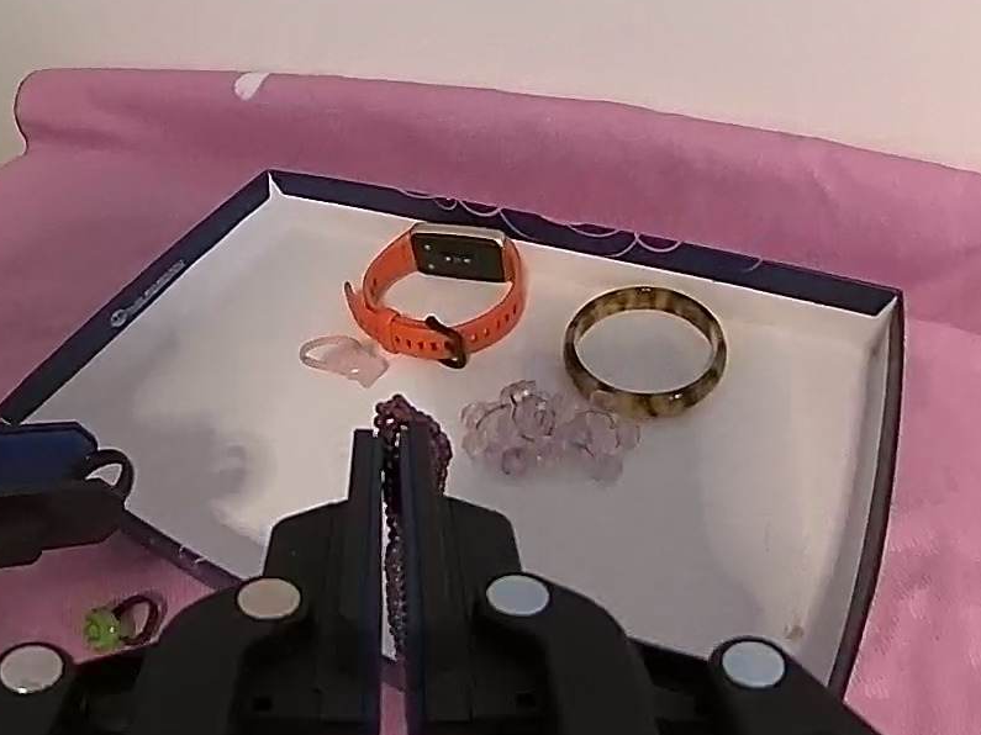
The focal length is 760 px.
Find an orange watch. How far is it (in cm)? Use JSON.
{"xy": [428, 249], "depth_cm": 32.3}
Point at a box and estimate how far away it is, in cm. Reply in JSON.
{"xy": [744, 511], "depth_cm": 21.2}
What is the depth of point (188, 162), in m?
0.493
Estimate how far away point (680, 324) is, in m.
0.280
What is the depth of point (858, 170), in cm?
28.1
